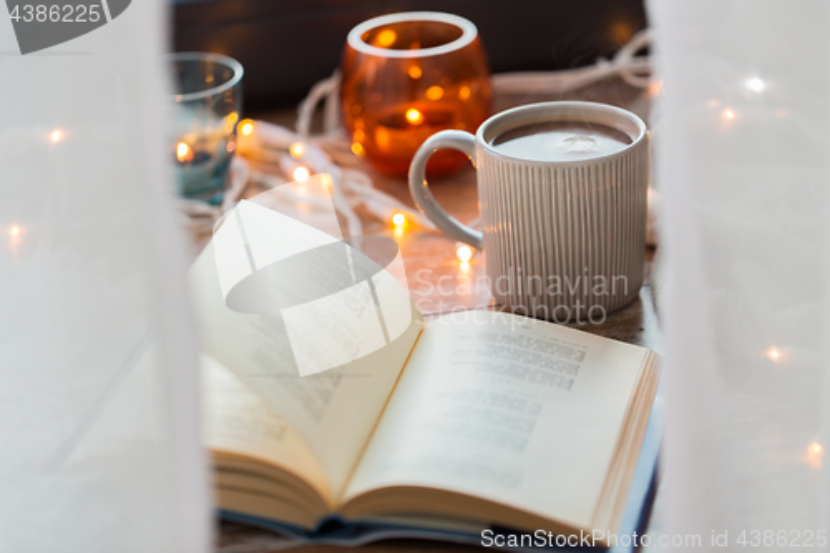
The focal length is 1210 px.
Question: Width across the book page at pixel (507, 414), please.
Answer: Around 4.8 inches.

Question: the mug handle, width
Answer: Around 1.5 inches.

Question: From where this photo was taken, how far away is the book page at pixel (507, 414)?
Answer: Around 22.5 inches.

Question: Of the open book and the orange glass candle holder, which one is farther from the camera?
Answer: The orange glass candle holder.

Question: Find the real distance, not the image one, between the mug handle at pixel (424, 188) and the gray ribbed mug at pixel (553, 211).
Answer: Around 3.5 inches.

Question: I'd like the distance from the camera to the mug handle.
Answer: Around 27.3 inches.

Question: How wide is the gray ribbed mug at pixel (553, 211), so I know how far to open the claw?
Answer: Around 4.6 inches.

